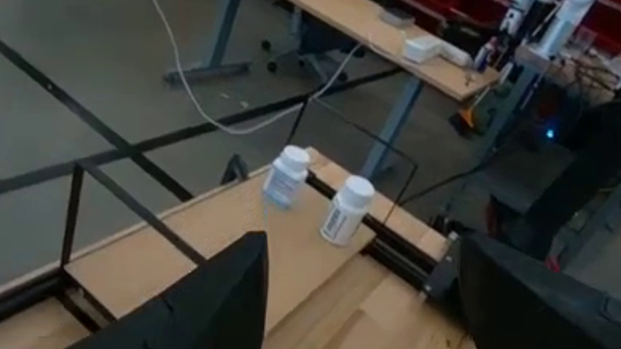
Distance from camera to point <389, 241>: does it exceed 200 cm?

nope

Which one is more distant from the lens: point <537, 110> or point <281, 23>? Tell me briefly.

Point <281, 23> is farther.

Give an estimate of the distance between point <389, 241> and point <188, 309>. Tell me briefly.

approx 81 cm

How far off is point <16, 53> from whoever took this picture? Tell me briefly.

Somewhere near 259 cm.

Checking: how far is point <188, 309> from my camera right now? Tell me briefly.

7 cm, roughly.

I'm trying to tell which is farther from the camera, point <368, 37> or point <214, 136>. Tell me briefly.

Point <214, 136> is further.

